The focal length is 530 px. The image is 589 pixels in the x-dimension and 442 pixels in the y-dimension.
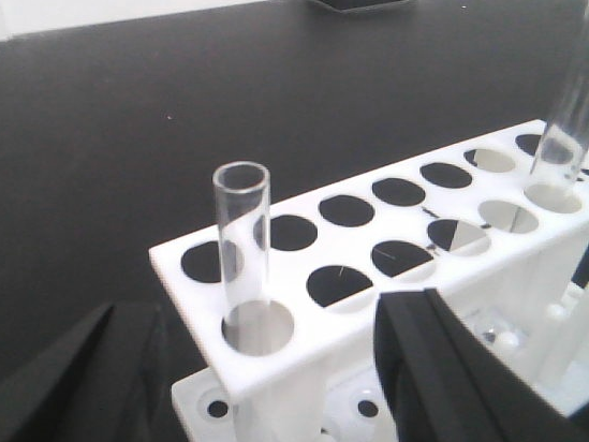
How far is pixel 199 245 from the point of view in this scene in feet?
0.673

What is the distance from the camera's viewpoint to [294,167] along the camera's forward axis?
42.0cm

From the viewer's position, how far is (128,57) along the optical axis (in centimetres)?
58.0

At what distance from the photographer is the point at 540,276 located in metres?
0.264

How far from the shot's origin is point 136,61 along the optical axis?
1.879 ft

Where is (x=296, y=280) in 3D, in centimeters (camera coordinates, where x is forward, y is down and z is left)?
(19.1, 2.1, -0.1)

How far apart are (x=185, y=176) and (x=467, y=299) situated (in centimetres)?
23.0

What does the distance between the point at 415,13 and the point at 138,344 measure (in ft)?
2.439

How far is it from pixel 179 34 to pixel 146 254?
402 mm

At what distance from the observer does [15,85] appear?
1.680ft

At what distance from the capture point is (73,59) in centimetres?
56.7

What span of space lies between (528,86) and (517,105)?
0.179ft

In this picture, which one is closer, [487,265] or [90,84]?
[487,265]

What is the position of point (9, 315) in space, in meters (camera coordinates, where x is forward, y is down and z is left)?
(0.287, 0.052, 0.156)

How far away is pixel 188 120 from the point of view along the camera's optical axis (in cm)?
47.4

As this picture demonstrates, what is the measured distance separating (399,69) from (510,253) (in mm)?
420

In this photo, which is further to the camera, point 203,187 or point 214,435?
point 203,187

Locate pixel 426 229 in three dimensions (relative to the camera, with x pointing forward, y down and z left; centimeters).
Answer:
(22.0, 0.3, -5.4)

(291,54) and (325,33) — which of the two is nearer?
(291,54)

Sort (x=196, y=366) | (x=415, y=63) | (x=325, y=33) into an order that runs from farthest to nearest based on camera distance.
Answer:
(x=325, y=33) → (x=415, y=63) → (x=196, y=366)

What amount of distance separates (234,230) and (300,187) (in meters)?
0.250

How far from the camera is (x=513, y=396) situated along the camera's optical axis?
0.269 ft

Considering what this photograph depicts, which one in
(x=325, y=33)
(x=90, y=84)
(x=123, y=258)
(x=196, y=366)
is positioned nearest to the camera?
(x=196, y=366)
